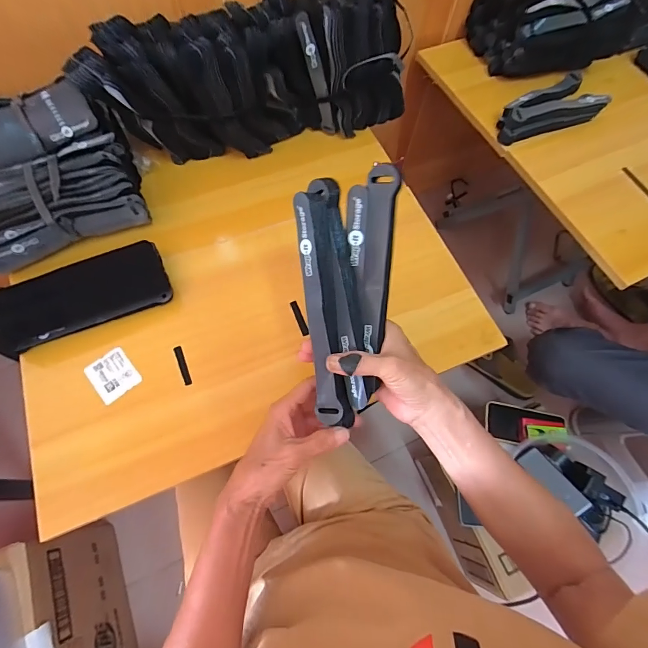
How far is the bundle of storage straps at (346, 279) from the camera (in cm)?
32.6
